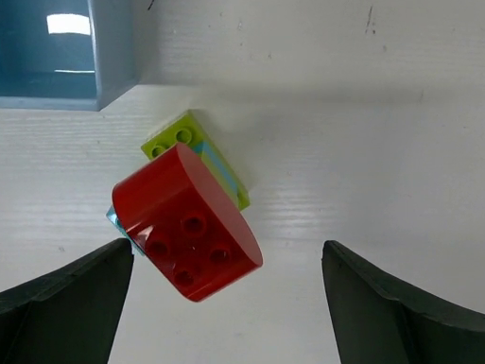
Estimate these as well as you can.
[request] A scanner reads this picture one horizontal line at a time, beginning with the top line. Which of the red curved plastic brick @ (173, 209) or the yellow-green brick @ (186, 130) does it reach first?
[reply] The yellow-green brick
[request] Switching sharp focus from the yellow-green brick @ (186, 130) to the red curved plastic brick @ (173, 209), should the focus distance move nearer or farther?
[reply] Nearer
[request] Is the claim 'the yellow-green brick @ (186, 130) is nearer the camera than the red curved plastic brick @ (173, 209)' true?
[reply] No
